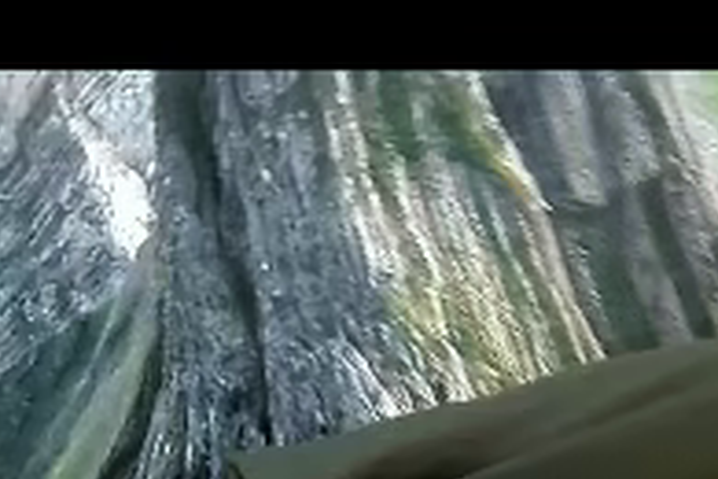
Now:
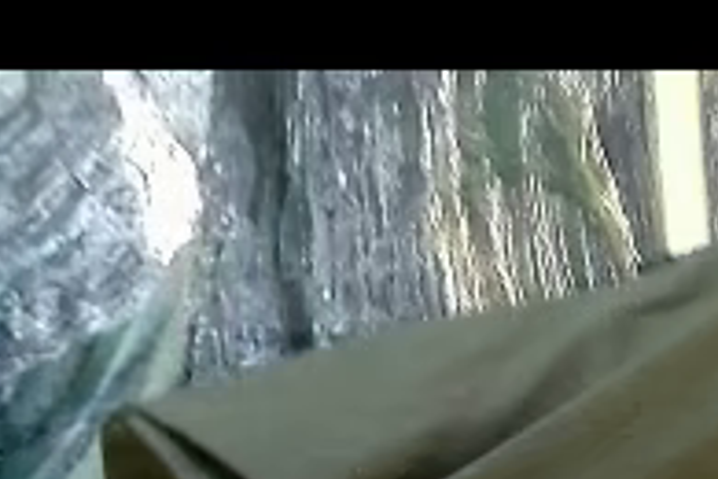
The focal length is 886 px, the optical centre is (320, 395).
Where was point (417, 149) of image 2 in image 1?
[325, 143]
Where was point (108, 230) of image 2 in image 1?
[85, 238]
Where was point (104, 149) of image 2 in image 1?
[76, 180]
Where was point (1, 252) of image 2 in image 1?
[14, 262]
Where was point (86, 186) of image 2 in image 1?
[66, 208]
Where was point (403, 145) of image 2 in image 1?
[314, 142]
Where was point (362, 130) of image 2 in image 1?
[277, 135]
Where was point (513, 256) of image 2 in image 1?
[424, 218]
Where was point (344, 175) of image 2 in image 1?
[267, 171]
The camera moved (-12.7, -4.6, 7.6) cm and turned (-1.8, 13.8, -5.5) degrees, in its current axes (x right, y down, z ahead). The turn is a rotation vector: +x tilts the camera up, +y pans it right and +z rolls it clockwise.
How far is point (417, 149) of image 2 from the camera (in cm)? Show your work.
Same point in image 1: (325, 143)
Lens distortion: small
Corrected for the turn = (325, 143) rotated by (1.8, -13.8, 5.5) degrees = (134, 97)
Parallax in x = 134 − 417 = -283 px
Pixels from centre = 134 − 320 = -186 px
Depth = (focal length × move right − pixels from centre × move ahead) / parallax = (886 × (-12.7) − (-186) × 7.6) / (-283) = (-11252.2 − (-1413.6)) / (-283) = -9838.6 / (-283) = 34.8 cm
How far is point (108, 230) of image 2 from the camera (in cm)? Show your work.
Same point in image 1: (85, 238)
Lens distortion: small
Corrected for the turn = (85, 238) rotated by (1.8, -13.8, 5.5) degrees = (-146, 157)
Parallax in x = -146 − 108 = -254 px
Pixels from centre = -146 − 320 = -466 px
Depth = (focal length × move right − pixels from centre × move ahead) / parallax = (886 × (-12.7) − (-466) × 7.6) / (-254) = (-11252.2 − (-3541.6)) / (-254) = -7710.6 / (-254) = 30.4 cm
